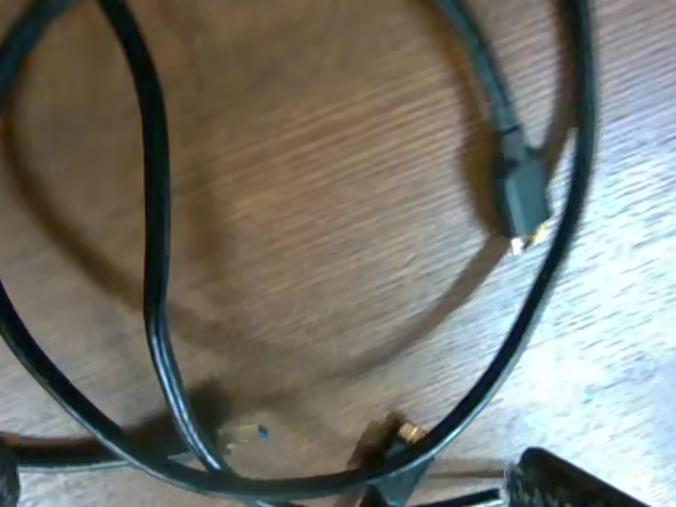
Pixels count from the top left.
Let me know the depth of the smaller plug near x=520, y=172.
[a] 6 inches
[b] 11 inches
-> [a]
